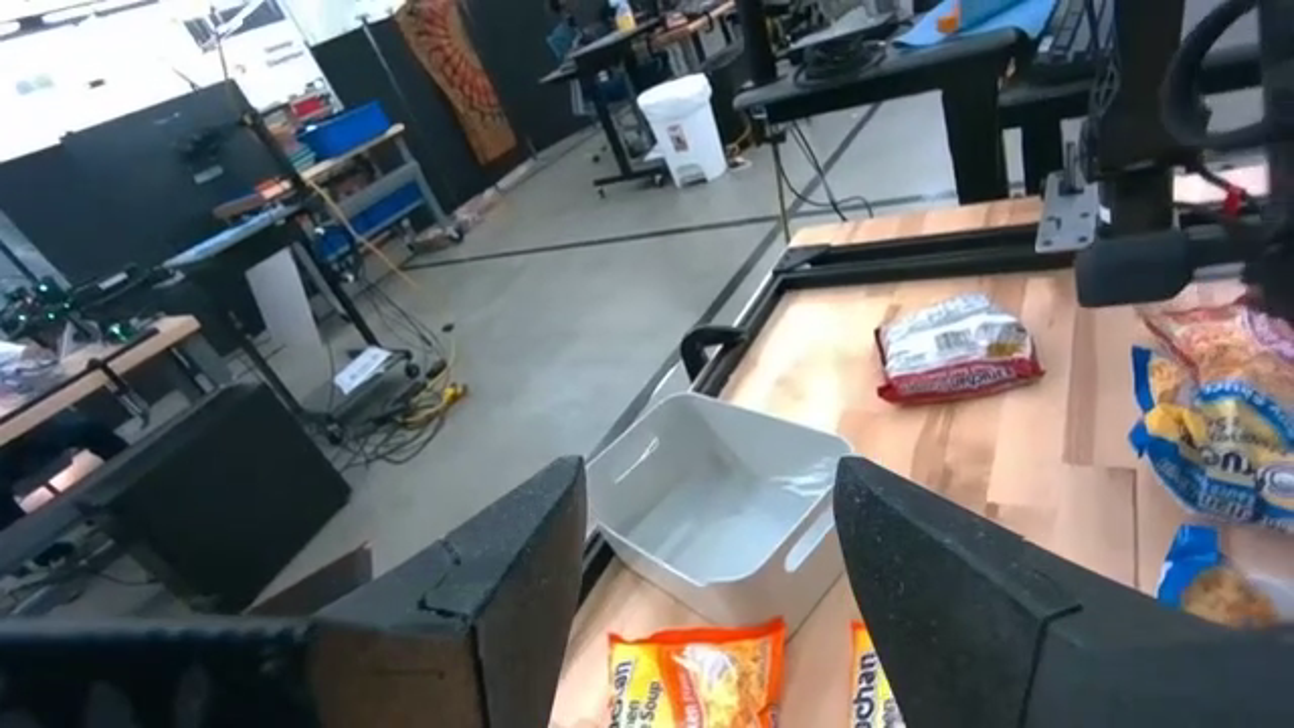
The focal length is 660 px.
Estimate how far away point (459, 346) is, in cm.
371.6
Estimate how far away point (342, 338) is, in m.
4.084
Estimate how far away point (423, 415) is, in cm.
309.7
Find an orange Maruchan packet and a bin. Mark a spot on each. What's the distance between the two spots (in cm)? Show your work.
Orange Maruchan packet: at (694, 676), depth ≈ 40.1 cm
Bin: at (676, 102), depth ≈ 453.8 cm
Gap in the image plane ≈ 205.4 cm
Depth gap = 453.8 - 40.1 = 413.7 cm
Straight-line distance = √(gap in the image plane² + depth gap²) = √(205.4² + 413.7²) = 461.9 cm
